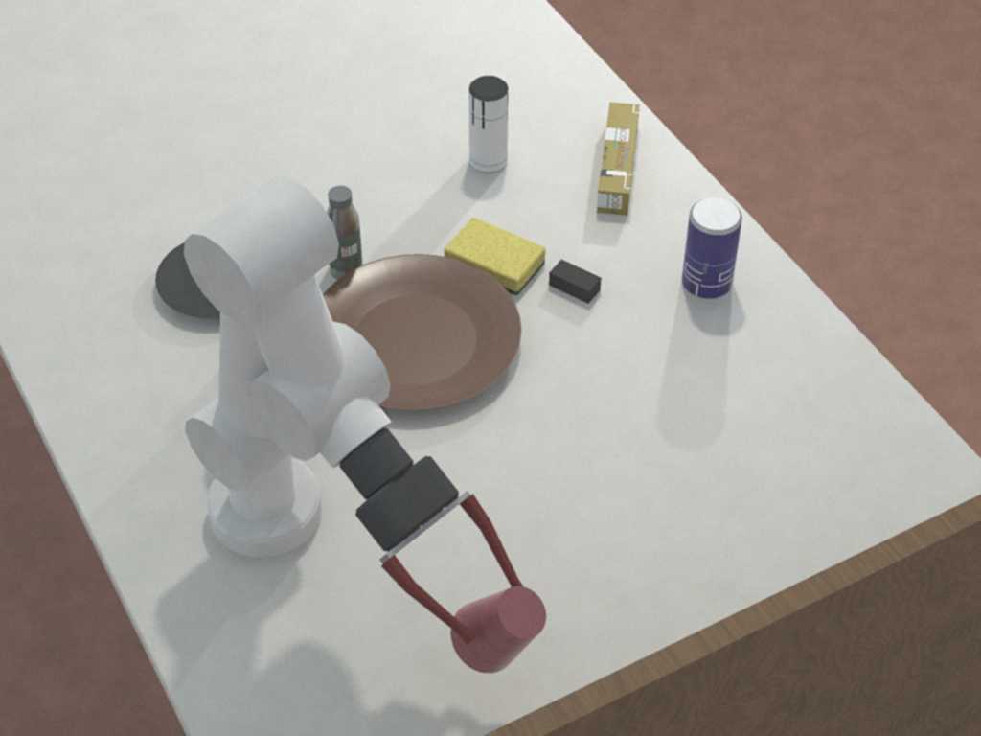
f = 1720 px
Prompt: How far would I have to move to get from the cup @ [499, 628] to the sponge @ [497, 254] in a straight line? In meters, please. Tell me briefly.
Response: Around 0.68 metres.

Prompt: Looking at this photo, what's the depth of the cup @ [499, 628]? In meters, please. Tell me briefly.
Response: 1.67 metres.

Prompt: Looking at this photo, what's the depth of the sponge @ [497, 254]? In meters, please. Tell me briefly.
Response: The sponge @ [497, 254] sits about 2.22 metres away.

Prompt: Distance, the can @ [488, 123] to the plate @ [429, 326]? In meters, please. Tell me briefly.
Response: Somewhere around 0.31 metres.

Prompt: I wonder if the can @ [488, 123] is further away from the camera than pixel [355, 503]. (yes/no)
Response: yes

